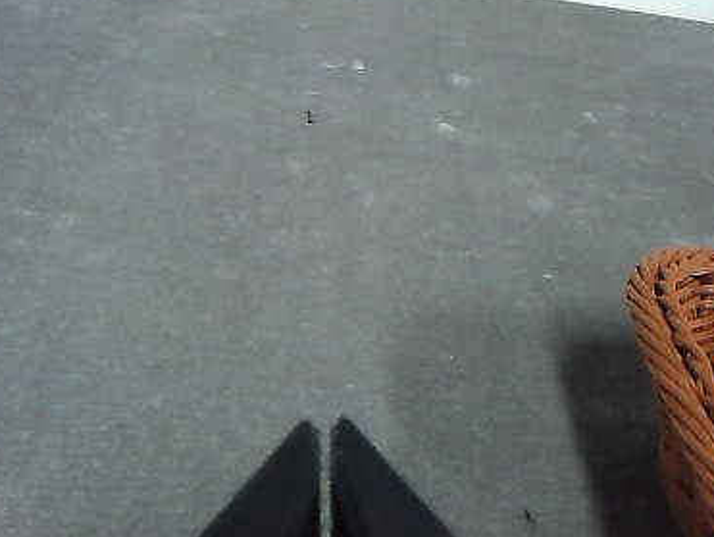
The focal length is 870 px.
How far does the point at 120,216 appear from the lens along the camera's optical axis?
371 millimetres

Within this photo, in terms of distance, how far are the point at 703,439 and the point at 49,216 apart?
0.263 metres

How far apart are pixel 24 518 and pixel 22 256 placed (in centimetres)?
12.4

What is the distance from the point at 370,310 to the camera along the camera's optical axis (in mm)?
350

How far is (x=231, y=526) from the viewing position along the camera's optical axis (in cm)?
9.5

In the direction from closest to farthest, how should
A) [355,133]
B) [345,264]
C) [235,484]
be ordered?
1. [235,484]
2. [345,264]
3. [355,133]

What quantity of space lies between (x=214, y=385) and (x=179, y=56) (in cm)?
27.6

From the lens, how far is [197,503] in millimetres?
261

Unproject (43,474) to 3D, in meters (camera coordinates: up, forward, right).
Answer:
(-0.060, 0.259, -0.092)

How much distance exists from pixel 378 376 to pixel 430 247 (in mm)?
94

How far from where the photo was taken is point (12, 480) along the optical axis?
0.256 meters

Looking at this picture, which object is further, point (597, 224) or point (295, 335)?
point (597, 224)

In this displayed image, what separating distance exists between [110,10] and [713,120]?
397 mm

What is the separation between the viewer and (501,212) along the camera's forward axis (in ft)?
1.412

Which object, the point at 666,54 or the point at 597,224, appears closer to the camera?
the point at 597,224

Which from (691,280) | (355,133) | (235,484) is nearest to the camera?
(235,484)

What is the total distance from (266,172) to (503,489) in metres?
0.203

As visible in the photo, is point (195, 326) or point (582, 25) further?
point (582, 25)

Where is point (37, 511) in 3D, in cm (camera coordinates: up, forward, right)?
(-6.8, 24.9, -9.0)

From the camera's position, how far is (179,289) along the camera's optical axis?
1.112 feet

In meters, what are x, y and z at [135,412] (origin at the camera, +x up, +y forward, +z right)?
(-0.047, 0.284, -0.072)

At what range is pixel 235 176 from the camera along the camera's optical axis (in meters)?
0.415

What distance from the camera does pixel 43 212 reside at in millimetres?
363
